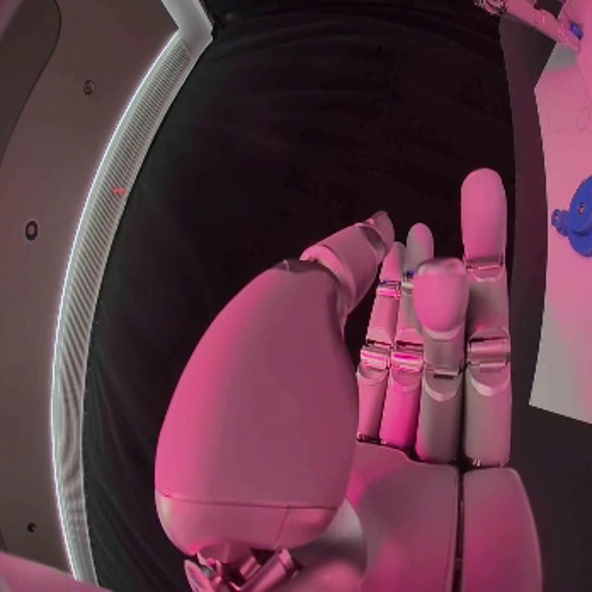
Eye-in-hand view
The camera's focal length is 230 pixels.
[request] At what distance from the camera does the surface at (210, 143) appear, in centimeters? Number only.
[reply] 90.6
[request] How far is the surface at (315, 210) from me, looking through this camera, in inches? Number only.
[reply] 26.0
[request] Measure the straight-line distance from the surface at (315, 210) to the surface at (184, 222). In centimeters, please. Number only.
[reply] 54.4
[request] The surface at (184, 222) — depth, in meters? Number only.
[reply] 0.871
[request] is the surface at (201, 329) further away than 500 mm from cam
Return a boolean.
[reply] True
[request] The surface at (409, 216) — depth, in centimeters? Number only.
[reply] 55.4
